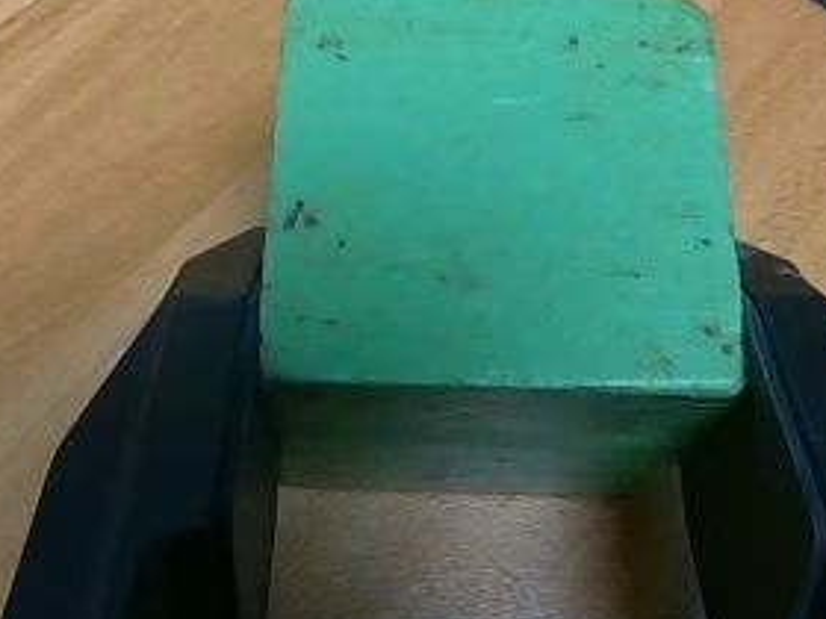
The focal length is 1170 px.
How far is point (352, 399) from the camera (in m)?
0.092
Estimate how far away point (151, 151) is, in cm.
14.0
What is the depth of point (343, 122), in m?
0.098
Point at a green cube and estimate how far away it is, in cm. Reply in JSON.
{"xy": [502, 225], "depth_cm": 9.4}
